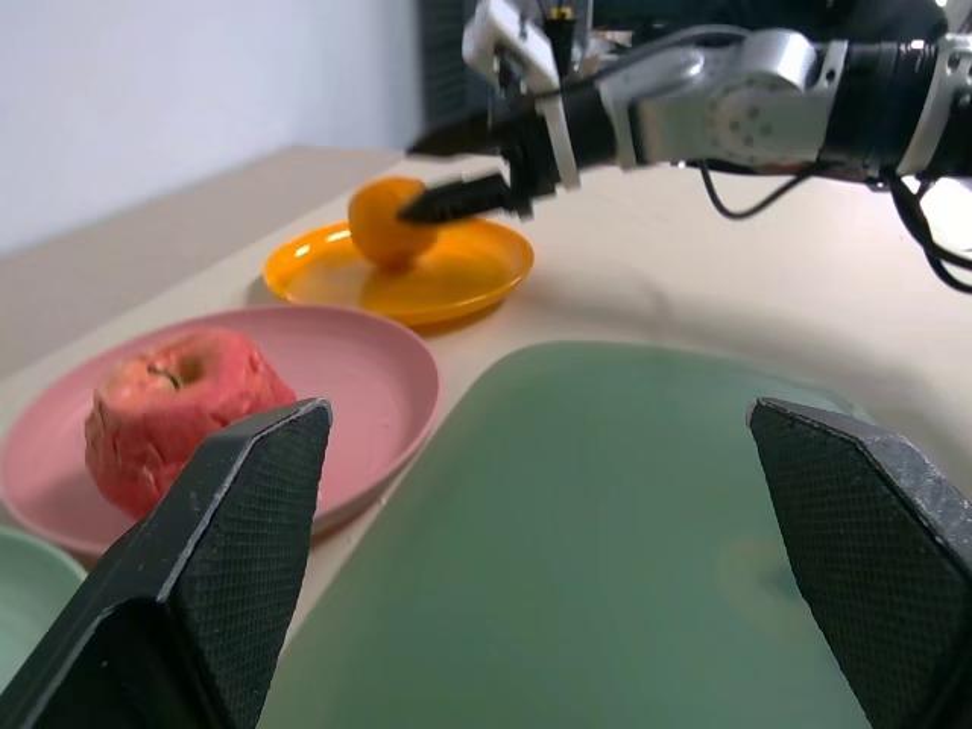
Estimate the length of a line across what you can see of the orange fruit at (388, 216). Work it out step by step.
True span ≈ 6.7 cm
Edges: (378, 179), (403, 266)
Span in pixels = √((403 - 378)² + (266 - 179)²) = 91 px
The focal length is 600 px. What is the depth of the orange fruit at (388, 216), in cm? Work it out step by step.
Distance = focal length · true span / span in pixels = 600 · 6.7 / 91 = 44.2 cm
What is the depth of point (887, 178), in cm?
31.1
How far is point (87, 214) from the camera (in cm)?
60.9
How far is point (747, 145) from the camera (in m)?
0.313
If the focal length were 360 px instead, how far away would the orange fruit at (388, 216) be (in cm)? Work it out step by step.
Distance = focal length · true span / span in pixels = 360 · 6.7 / 91 = 26.5 cm
